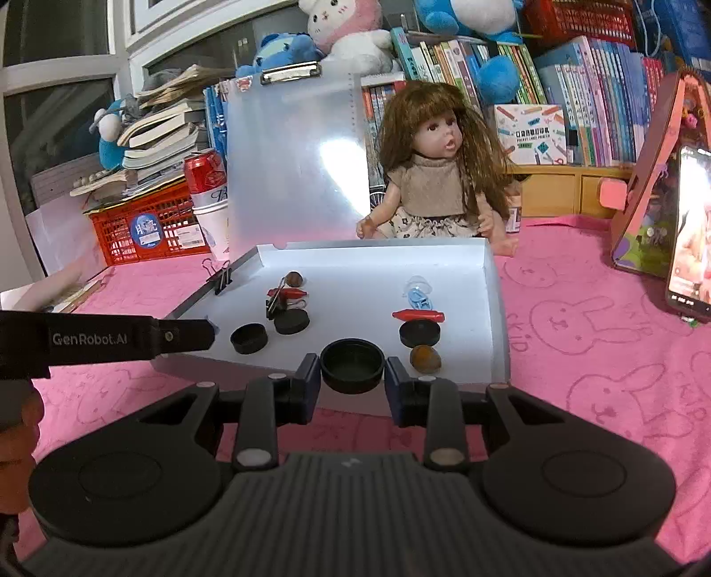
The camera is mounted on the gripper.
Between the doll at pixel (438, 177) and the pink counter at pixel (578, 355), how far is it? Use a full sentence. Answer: A straight line from the pink counter at pixel (578, 355) to the doll at pixel (438, 177) would be 28.3 centimetres long.
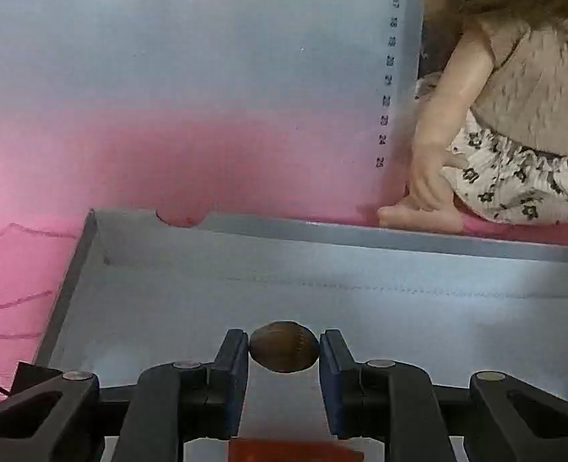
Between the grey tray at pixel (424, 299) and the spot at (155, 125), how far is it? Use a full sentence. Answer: A straight line from the spot at (155, 125) to the grey tray at pixel (424, 299) would be 14.9 centimetres long.
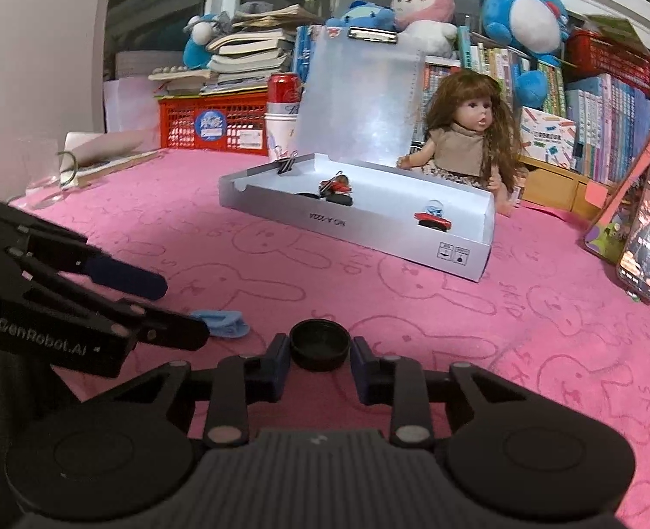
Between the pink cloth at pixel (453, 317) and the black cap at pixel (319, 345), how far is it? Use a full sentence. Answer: A straight line from the black cap at pixel (319, 345) to the pink cloth at pixel (453, 317) would be 11.0 centimetres long.
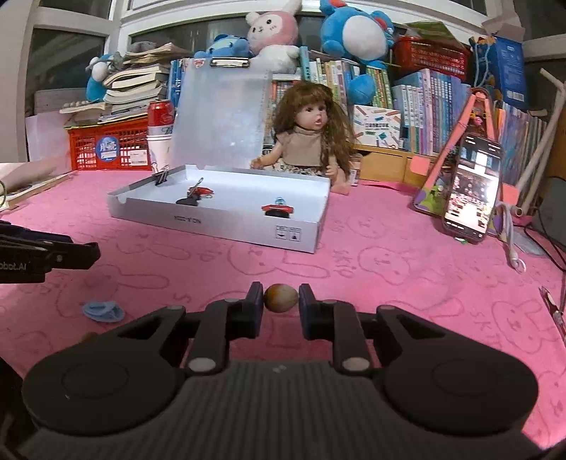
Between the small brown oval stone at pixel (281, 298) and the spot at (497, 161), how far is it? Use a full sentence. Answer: A straight line from the spot at (497, 161) to the small brown oval stone at pixel (281, 298) would be 41.0 centimetres long.
